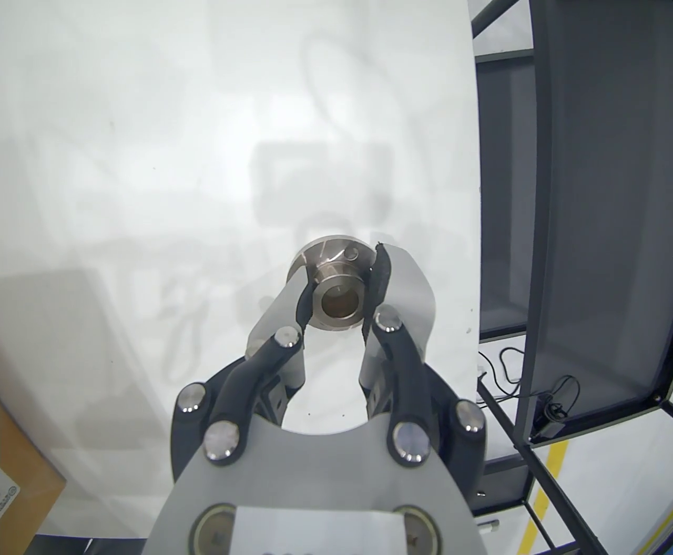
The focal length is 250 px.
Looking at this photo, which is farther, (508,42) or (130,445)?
(508,42)

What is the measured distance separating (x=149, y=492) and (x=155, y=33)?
322mm

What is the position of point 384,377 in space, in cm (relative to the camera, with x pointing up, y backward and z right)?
(-3.4, -7.9, 1.8)

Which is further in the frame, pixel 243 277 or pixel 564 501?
pixel 564 501

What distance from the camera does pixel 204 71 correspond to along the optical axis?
0.100 m

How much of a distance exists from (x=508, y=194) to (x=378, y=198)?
33.07 inches

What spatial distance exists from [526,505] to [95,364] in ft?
6.300

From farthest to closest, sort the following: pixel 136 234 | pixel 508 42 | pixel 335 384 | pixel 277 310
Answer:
pixel 508 42
pixel 335 384
pixel 136 234
pixel 277 310

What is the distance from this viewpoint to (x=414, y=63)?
101 millimetres

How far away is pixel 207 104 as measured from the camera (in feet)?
0.345

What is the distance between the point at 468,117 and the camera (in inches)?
4.31

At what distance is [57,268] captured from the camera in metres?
0.131

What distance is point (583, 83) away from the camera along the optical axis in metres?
0.288

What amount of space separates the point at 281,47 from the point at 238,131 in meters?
0.038

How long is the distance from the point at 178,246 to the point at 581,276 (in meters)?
0.551

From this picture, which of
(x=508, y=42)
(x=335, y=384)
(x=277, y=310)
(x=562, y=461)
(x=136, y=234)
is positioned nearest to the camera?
(x=277, y=310)

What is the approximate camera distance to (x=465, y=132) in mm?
112

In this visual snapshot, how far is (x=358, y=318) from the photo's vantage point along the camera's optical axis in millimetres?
126

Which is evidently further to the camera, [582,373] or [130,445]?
[582,373]

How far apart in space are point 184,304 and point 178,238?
0.126 ft

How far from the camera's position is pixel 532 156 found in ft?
2.305

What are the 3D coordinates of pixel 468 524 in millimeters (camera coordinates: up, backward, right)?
(-50, -45, 28)

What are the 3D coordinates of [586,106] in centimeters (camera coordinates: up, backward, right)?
(22.4, -29.9, 35.4)
